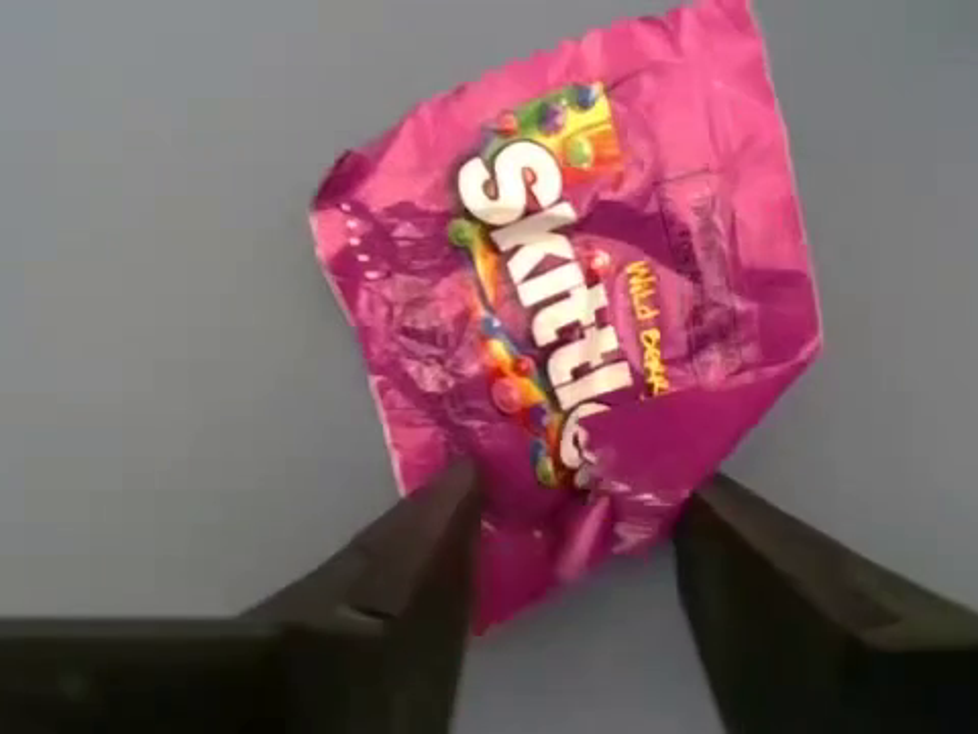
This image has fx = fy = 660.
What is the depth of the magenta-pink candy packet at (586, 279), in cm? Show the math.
Actual span: about 6.8 cm
Edge pixels: (511, 64), (671, 522)
Span in pixels = sqrt((671 - 511)^2 + (522 - 64)^2) = 485 px
Distance from the camera = focal length * actual span / span in pixels = 660 * 6.8 / 485 = 9.3 cm
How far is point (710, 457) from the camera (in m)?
0.090
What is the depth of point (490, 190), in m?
0.093
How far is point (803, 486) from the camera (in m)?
0.098
